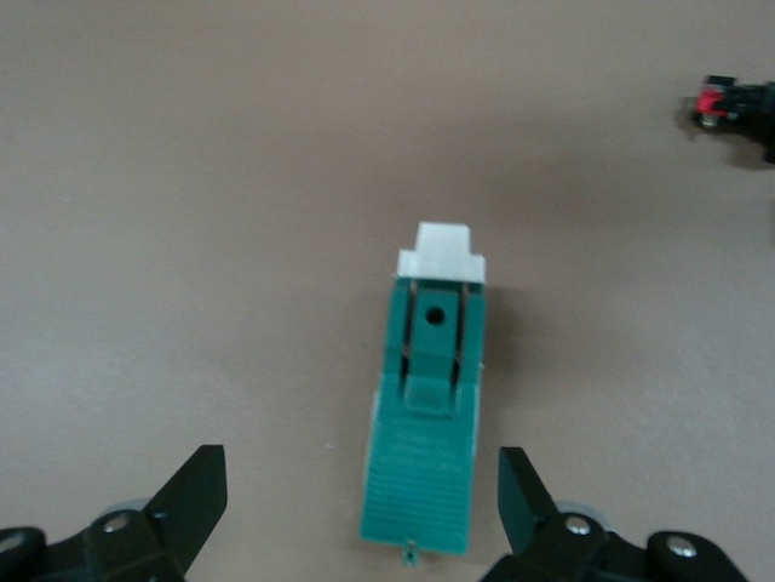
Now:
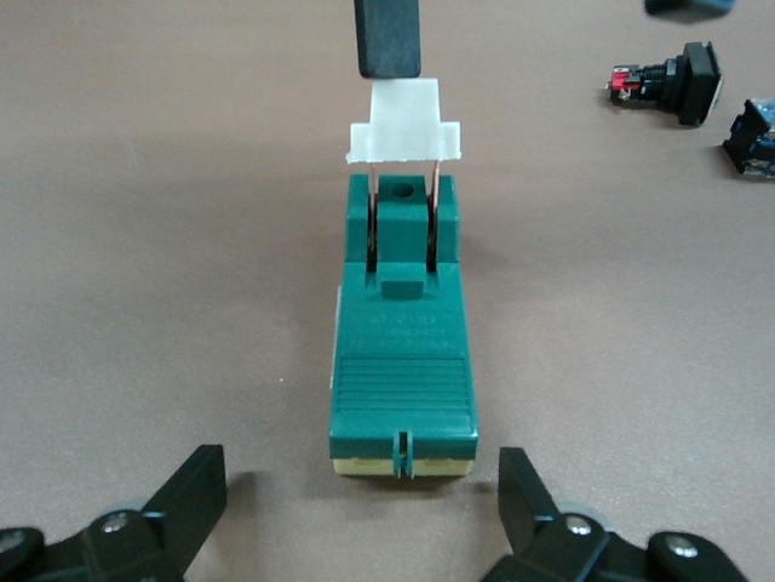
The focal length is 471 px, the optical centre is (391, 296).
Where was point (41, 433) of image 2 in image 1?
[160, 470]
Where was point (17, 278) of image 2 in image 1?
[124, 320]
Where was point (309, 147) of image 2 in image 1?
[363, 176]
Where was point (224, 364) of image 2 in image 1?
[286, 425]
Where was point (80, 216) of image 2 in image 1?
[164, 253]
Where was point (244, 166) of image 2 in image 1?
[302, 199]
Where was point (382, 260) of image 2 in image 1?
[413, 373]
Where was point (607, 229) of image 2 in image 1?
[638, 309]
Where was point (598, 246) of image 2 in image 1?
[624, 330]
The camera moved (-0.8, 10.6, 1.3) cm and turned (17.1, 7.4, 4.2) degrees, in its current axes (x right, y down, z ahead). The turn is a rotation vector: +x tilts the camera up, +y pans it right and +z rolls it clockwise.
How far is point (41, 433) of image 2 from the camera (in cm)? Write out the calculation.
Match in image 1: (160, 470)
Lens distortion: small
Corrected for the turn = (160, 470) rotated by (-17.1, -7.4, -4.2) degrees = (46, 707)
Parallax in y = 707 - 433 = 274 px
Pixels from centre = 707 - 296 = 411 px
Depth = (focal length × move down - pixels from centre × move ahead) / parallax = (471 × 10.6 - 411 × 1.3) / 274 = (4992.6 - 534.3) / 274 = 4458.3 / 274 = 16.3 cm
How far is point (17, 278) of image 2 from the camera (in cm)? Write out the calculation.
Match in image 1: (124, 320)
Lens distortion: small
Corrected for the turn = (124, 320) rotated by (-17.1, -7.4, -4.2) degrees = (21, 503)
Parallax in y = 503 - 278 = 225 px
Pixels from centre = 503 - 296 = 207 px
Depth = (focal length × move down - pixels from centre × move ahead) / parallax = (471 × 10.6 - 207 × 1.3) / 225 = (4992.6 - 269.1) / 225 = 4723.5 / 225 = 21.0 cm
